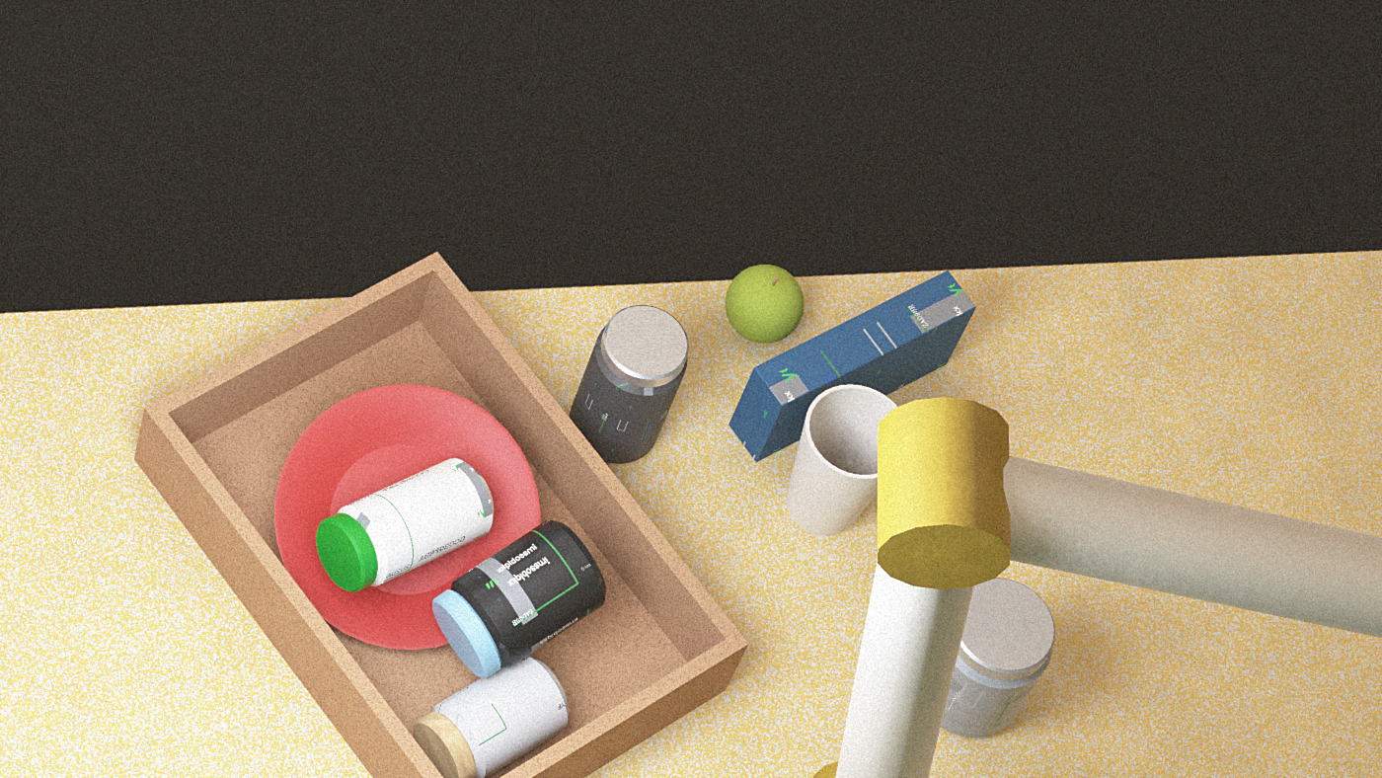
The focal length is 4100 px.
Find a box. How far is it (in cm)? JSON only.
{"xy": [852, 357], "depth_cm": 304.4}
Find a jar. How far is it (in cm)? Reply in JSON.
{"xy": [998, 658], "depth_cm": 291.7}
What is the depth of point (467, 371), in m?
3.051
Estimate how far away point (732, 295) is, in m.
3.106
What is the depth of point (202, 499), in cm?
289.8
